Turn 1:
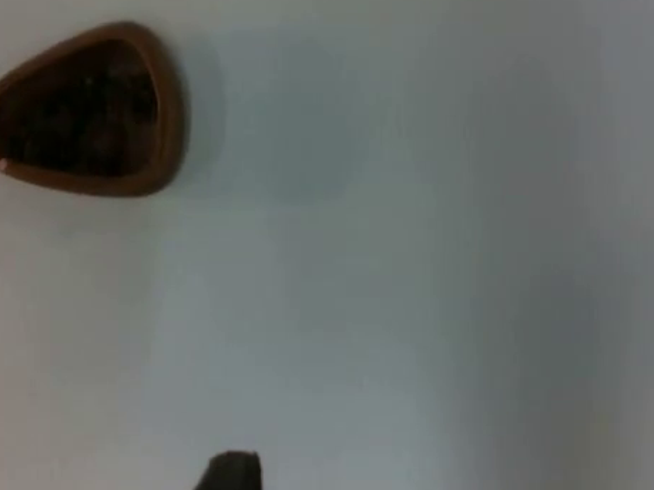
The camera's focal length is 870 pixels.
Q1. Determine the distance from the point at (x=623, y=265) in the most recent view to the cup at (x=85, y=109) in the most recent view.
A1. Around 23.8 centimetres, point to point.

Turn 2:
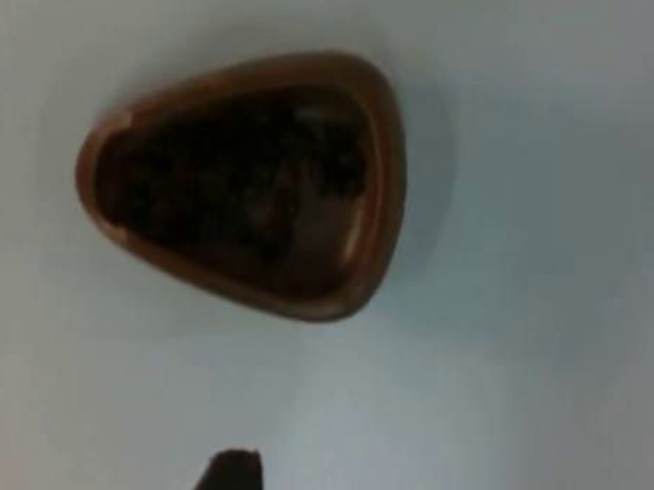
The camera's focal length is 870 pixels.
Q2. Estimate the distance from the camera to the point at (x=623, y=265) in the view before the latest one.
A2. The point at (x=623, y=265) in the view before the latest one sits about 35.7 centimetres away.

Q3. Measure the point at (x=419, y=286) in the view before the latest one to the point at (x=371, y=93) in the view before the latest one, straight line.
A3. I'd say 8.6 centimetres.

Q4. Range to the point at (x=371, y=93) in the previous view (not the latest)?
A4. The camera is 37.6 centimetres from the point at (x=371, y=93) in the previous view (not the latest).

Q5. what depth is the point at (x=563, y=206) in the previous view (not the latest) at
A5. I'd say 36.2 centimetres.

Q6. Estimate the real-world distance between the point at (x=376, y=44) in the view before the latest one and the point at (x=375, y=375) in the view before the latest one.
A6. Approximately 14.2 centimetres.

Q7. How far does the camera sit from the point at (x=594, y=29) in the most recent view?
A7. It's 26.4 centimetres away.

